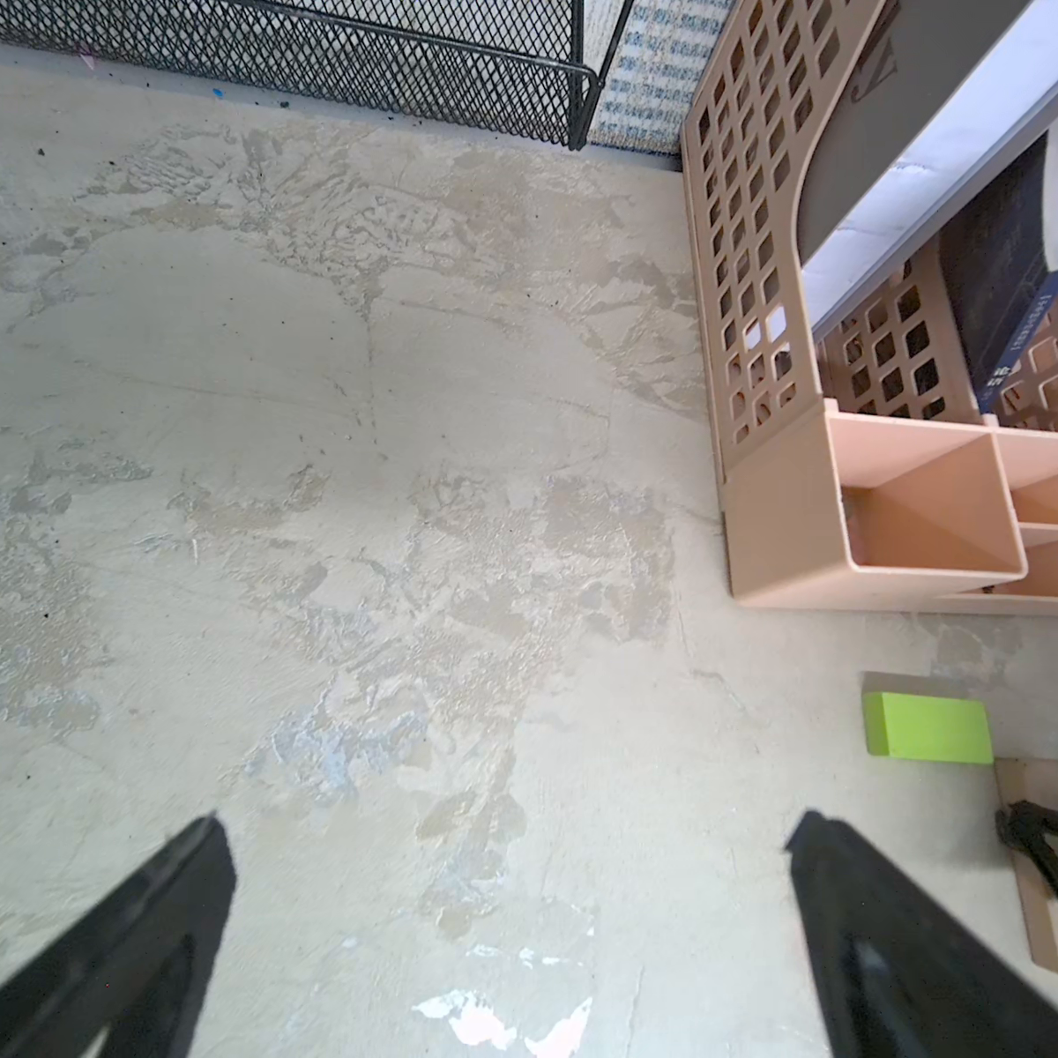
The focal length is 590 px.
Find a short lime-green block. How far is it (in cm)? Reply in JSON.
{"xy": [915, 725], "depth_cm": 29.8}
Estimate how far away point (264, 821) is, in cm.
24.9
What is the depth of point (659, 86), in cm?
38.0
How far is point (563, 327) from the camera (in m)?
0.345
